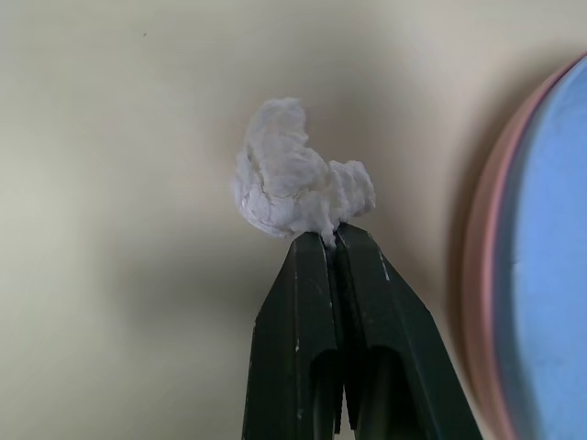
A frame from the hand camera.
the depth at the point at 153,226? Roughly is fine.
~10 cm
Camera-to-small crumpled white wad @ 293,179 range? Roughly is fine.
~9 cm
Which is closer to the camera if you compare the point at 373,311 and the point at 67,257?
the point at 373,311
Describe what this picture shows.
Dark gripper jaws are at a crumpled piece of white, tissue-like material above a pale surface, with a rounded blue and pink object partly visible to the right.
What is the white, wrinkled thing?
A crumpled wad, like tissue paper
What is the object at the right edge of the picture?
It is a rounded object with a blue top and a pink rim, only partly in view.
